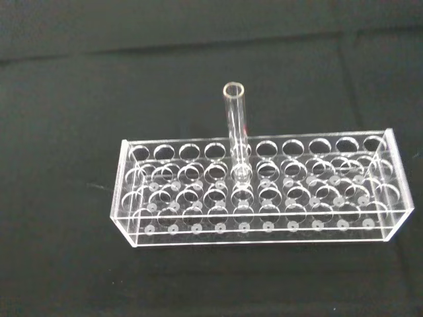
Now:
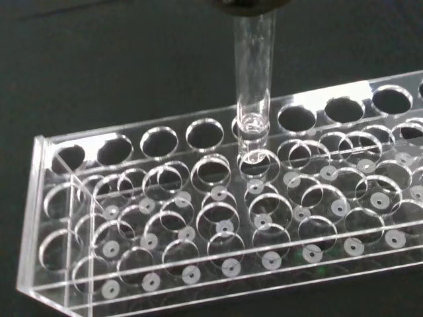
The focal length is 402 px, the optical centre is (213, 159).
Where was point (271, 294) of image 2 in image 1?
[240, 246]
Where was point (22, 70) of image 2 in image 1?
[104, 83]
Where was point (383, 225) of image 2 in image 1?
[305, 212]
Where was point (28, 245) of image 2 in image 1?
[116, 197]
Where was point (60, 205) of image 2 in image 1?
[132, 179]
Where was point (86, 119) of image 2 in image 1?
[143, 124]
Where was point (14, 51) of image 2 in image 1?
[99, 68]
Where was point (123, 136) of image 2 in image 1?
[170, 146]
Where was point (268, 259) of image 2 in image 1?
[242, 226]
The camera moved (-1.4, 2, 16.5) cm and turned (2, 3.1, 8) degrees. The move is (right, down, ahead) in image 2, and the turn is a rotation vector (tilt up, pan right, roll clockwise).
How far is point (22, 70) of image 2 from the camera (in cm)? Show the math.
Same point in image 1: (104, 83)
Lens distortion: small
With the camera's turn undone = (104, 83) rotated by (-2, -3.1, -8) degrees = (72, 114)
Shift in x = 72 - 22 = 50 px
Pixels from centre = 72 - 213 = -141 px
Depth = (focal length × move right - pixels from centre × move ahead) / shift = (402 × (-1.4) - (-141) × 16.5) / 50 = (-562.8 - (-2326.5)) / 50 = 1763.7 / 50 = 35.3 cm
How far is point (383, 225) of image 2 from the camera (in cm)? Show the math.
Same point in image 1: (305, 212)
Lens distortion: small
With the camera's turn undone = (305, 212) rotated by (-2, -3.1, -8) degrees = (290, 214)
Shift in x = 290 - 383 = -93 px
Pixels from centre = 290 - 213 = 77 px
Depth = (focal length × move right - pixels from centre × move ahead) / shift = (402 × (-1.4) - 77 × 16.5) / (-93) = (-562.8 - 1270.5) / (-93) = -1833.3 / (-93) = 19.7 cm
